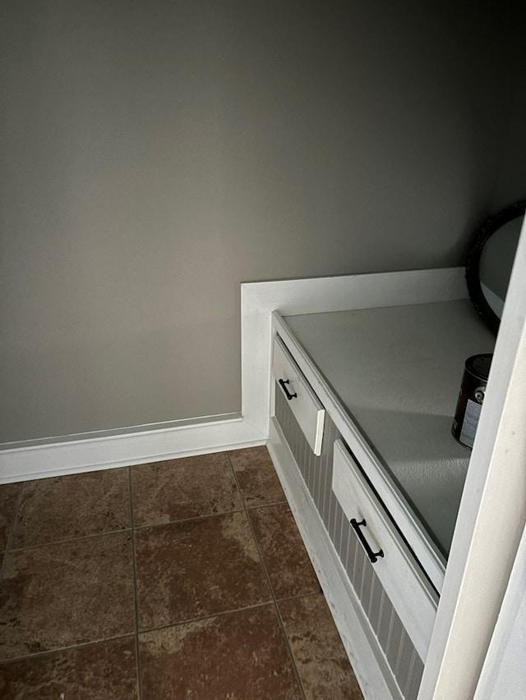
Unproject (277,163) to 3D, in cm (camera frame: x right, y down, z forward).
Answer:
(4, -51, 159)

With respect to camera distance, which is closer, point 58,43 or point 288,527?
point 58,43

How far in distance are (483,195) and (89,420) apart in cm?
141

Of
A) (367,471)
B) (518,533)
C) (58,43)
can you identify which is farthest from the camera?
(58,43)

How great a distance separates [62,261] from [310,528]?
100 cm

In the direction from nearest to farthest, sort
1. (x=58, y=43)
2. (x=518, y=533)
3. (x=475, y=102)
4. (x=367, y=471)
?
(x=518, y=533)
(x=367, y=471)
(x=58, y=43)
(x=475, y=102)

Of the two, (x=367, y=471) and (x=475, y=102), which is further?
(x=475, y=102)

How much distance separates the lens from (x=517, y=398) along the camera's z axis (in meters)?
0.47

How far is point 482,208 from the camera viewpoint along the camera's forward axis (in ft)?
5.86

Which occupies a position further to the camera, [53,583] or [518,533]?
[53,583]

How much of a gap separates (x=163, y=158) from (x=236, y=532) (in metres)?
1.05

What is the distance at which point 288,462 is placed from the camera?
1.80 meters

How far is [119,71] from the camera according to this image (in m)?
1.41

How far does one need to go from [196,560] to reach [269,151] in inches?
44.4

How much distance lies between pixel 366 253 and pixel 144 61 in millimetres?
817

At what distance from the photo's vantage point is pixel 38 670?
128cm

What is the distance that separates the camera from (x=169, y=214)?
159 cm

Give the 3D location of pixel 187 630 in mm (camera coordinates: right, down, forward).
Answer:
(-179, 667, 1373)

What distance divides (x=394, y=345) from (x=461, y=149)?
0.62m

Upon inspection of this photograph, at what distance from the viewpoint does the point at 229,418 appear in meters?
1.95

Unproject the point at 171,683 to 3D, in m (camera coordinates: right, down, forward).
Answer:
(-0.20, 0.73, 1.26)

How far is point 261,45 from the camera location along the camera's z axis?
145 centimetres

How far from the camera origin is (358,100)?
1.56 m
